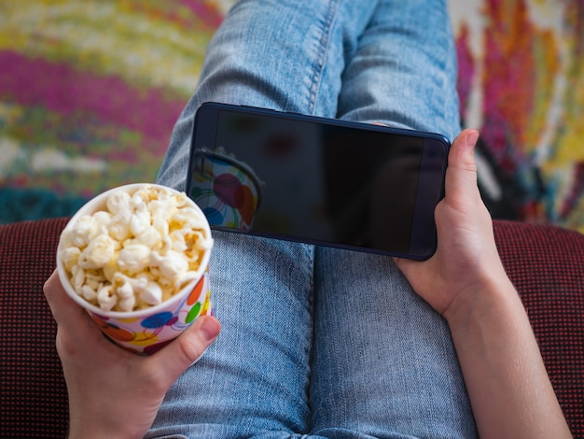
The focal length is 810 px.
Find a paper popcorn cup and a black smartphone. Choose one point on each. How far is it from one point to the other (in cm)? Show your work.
Paper popcorn cup: pixel (154, 317), depth ≈ 37.5 cm
Black smartphone: pixel (317, 179), depth ≈ 49.2 cm
Gap in the image plane ≈ 10.6 cm
Depth gap = 49.2 − 37.5 = 11.7 cm
Straight-line distance = √(gap in the image plane² + depth gap²) = √(10.6² + 11.7²) = 15.8 cm
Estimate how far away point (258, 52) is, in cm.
53.1
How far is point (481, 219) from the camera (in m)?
0.468
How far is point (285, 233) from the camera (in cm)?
48.9
